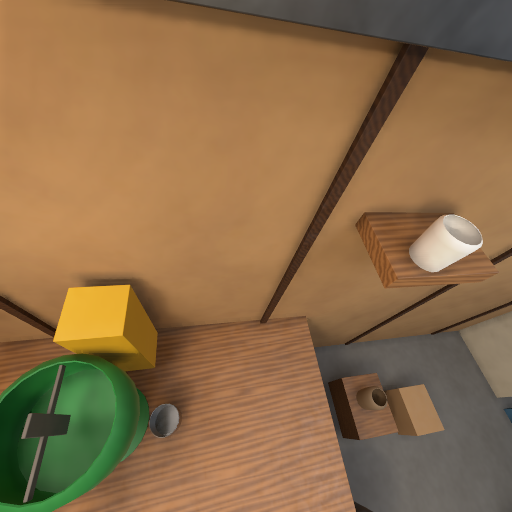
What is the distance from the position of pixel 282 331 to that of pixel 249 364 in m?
0.224

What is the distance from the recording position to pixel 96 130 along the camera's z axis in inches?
14.44

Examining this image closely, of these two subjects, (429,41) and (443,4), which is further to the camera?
(429,41)

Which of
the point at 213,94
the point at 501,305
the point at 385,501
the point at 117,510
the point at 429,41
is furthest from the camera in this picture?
the point at 501,305

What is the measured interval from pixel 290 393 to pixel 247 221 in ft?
2.769

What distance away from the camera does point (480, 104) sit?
1.375 feet

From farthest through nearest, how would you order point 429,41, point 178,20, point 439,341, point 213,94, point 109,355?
point 439,341 → point 109,355 → point 213,94 → point 178,20 → point 429,41

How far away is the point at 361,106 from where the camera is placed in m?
0.393

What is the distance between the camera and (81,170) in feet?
1.369

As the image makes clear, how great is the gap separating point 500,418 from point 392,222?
8.210 feet

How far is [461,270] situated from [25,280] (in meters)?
1.096

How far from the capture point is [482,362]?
84.33 inches

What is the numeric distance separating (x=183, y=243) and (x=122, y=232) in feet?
0.452

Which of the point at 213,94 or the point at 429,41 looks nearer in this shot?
the point at 429,41

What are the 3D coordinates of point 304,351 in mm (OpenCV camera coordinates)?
(231, 455, 1172)

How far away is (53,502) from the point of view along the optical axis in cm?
50.6

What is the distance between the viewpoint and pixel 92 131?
1.204 feet

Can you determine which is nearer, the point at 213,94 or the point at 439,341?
the point at 213,94

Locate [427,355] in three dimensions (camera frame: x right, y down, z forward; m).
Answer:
(1.502, 0.872, 2.153)

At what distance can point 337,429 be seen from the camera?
1735 millimetres

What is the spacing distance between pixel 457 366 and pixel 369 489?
1.287m

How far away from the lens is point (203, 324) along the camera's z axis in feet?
3.818

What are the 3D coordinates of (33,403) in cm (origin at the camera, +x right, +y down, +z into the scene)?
(-63.0, 41.8, 69.7)
